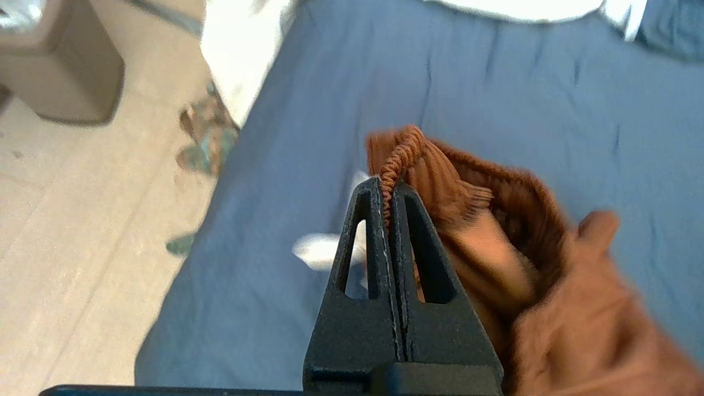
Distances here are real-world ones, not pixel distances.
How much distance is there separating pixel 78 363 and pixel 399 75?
0.857 metres

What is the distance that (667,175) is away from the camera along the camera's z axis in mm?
454

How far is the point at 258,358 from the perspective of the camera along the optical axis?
0.974 feet

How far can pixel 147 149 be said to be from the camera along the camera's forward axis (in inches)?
35.98

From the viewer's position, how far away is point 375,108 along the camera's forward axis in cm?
38.2

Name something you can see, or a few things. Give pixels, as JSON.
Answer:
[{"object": "linens", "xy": [511, 9]}, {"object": "cloth", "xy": [593, 308]}]

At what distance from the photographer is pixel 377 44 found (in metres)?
0.404

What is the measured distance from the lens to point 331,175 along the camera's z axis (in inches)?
13.84

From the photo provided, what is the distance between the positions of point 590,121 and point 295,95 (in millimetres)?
369

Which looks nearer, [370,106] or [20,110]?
[370,106]

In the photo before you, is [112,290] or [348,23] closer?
[348,23]

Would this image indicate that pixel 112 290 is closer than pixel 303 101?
No

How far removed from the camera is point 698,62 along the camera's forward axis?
52.9cm

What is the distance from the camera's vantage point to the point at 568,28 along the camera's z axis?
1.574 ft

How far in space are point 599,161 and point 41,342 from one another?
104.9cm

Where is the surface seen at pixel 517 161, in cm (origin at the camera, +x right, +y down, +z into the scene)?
(19.0, -4.6, 40.6)

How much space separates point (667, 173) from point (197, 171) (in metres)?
0.931

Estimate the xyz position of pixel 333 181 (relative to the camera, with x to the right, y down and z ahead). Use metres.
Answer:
(-0.017, -0.020, 0.350)
